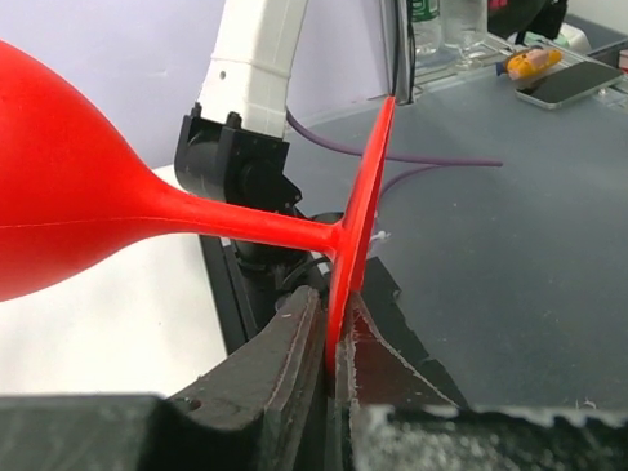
- What is the depth value of point 342,280?
- About 5.0 inches.
- Which is nearer to the camera, would you say: point 458,62 or point 124,194?
- Point 124,194.
- When you look at this picture and think about how far things are from the camera, which would you say is nearer, point 292,314 or point 124,13?
- Point 292,314.
- Give the depth of point 423,4 relative to the camera.
- About 31.8 inches.
- Not the pixel distance, the real one: how far is point 124,194 from point 458,62?
- About 31.5 inches.
- How far into the scene is point 141,152, counting from the camera?
- About 30.3 inches.
- Not the pixel distance, the real one: how far is point 292,314 from point 423,4?
- About 31.1 inches.
- Point 141,152 and point 124,13: distance?
- About 7.0 inches.
